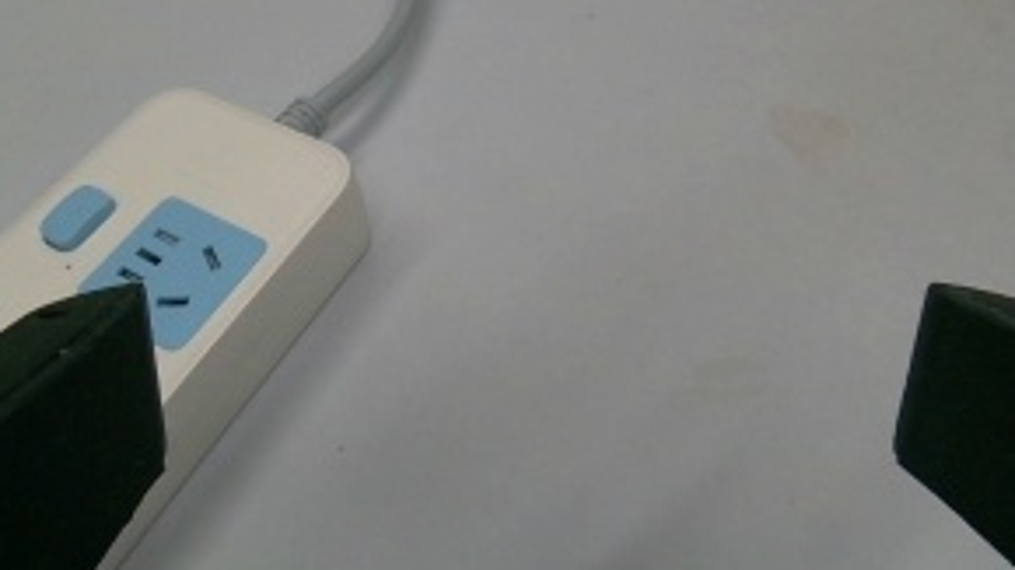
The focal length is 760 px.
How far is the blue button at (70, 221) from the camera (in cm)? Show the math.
Real size ≈ 1.7 cm
Edge pixels: (49, 244), (100, 192)
Size in pixels = sqrt((100 - 49)^2 + (244 - 192)^2) = 73 px
Depth = focal length * real size / size in pixels = 760 * 1.7 / 73 = 17.7 cm
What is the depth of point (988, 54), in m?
0.235
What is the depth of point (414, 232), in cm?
21.4
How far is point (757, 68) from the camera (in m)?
0.238
